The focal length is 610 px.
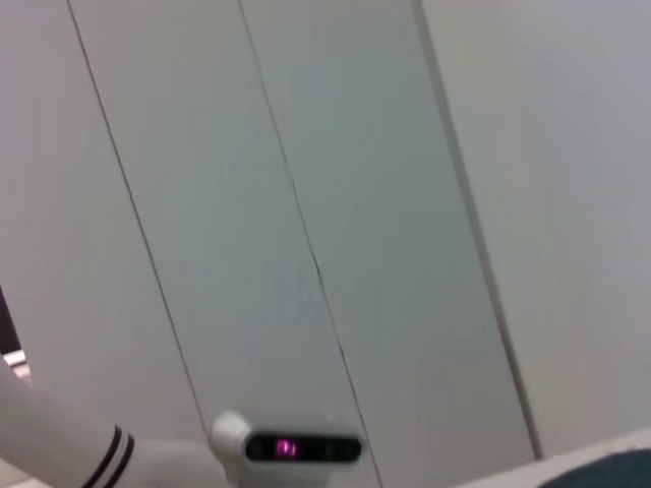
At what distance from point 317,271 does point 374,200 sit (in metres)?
0.182

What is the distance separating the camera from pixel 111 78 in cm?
124.4

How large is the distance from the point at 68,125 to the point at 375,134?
2.026 ft

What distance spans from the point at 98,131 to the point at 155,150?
0.121 meters

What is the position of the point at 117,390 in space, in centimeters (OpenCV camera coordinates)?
(-44.5, 30.1, 128.7)

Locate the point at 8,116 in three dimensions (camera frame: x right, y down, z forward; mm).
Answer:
(-653, -262, 1256)

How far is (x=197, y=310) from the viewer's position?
125.2 centimetres

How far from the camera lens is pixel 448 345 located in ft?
3.889

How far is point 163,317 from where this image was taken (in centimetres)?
125.7

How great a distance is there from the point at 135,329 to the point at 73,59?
0.559m

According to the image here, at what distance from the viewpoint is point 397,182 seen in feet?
3.921

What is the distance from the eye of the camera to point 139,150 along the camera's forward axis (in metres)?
1.244

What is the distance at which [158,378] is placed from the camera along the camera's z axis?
1274 mm

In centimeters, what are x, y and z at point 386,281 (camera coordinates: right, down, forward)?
(10.5, 6.9, 119.9)

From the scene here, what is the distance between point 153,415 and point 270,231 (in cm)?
46.0

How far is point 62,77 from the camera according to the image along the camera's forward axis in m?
1.249

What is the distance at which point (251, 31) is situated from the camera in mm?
1227

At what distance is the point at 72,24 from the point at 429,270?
0.858 m
